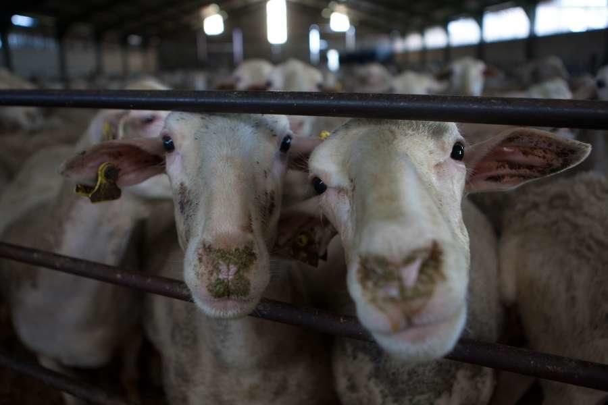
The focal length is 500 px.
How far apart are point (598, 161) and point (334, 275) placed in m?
2.64

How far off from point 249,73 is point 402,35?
26.0m

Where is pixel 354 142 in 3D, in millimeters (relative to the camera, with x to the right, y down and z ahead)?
(133, -160, 1318)

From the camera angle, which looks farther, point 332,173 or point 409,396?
point 409,396

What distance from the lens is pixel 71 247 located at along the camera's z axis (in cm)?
249

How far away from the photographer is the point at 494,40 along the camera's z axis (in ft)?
71.9

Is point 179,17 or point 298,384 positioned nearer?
point 298,384

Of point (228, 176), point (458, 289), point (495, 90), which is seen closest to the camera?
point (458, 289)

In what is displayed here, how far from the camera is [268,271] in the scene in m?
1.44

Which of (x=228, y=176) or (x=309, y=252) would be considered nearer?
(x=228, y=176)

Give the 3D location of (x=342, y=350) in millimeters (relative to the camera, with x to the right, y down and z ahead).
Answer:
(152, 592, 1990)

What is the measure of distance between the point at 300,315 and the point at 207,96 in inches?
27.6

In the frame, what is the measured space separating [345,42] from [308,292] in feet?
110

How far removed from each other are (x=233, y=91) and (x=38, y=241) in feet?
5.84

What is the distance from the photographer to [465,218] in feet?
7.91

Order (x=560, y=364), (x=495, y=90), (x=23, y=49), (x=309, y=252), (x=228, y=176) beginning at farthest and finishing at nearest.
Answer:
(x=23, y=49) > (x=495, y=90) > (x=309, y=252) > (x=228, y=176) > (x=560, y=364)

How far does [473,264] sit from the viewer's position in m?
2.18

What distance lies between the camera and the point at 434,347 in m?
0.97

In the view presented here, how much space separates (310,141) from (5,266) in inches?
88.6

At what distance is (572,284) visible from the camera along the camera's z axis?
200 centimetres

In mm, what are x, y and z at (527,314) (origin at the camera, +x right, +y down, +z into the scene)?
(986, 494, 2201)

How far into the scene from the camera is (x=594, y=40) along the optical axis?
616 inches

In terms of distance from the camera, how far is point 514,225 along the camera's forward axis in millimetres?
2484
